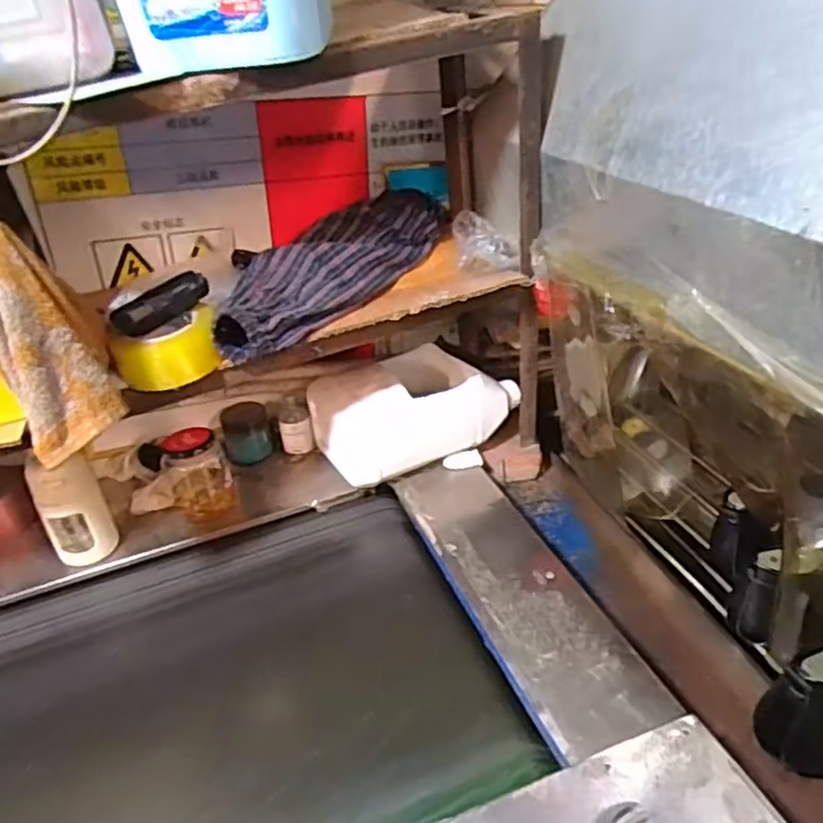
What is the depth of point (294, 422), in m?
1.057
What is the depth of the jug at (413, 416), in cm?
102.7
